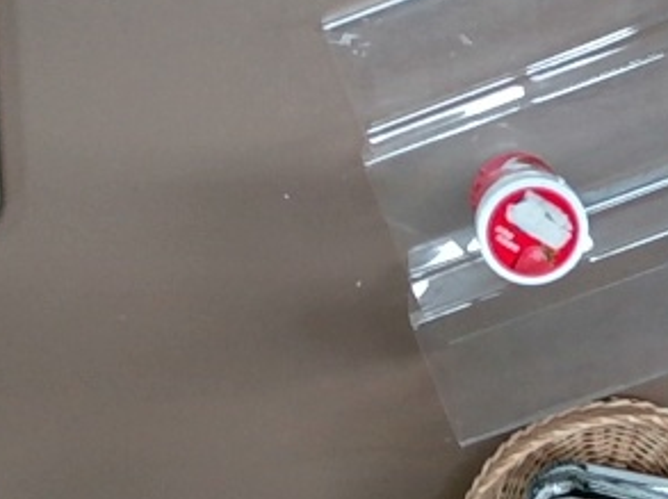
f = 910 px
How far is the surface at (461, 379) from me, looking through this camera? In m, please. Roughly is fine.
It's 0.50 m away.

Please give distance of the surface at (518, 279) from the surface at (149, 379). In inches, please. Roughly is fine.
Best guess: 12 in.

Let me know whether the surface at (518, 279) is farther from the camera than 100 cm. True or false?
False

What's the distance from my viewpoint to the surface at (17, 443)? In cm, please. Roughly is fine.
Roughly 65 cm from the viewpoint.

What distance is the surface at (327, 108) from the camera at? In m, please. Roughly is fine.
The surface at (327, 108) sits about 0.57 m away.

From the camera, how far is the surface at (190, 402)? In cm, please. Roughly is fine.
Looks like 63 cm.

